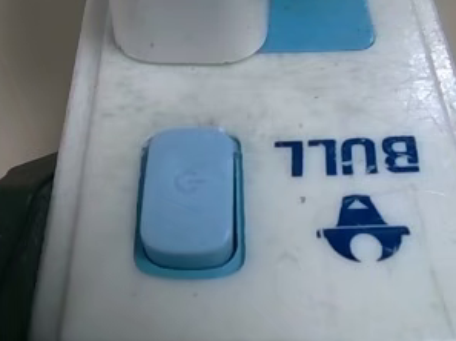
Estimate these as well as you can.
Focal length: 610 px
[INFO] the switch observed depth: 2.8 inches
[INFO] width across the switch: 0.5 inches
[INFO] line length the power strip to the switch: 0.4 inches
